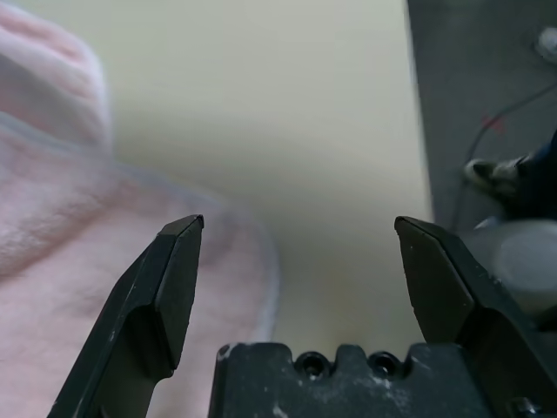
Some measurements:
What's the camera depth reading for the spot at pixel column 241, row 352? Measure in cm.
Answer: approximately 6.3 cm
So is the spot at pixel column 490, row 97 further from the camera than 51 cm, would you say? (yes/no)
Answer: yes
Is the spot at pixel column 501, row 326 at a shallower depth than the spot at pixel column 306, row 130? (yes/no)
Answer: yes
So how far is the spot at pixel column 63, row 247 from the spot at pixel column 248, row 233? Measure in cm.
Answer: approximately 10.1 cm
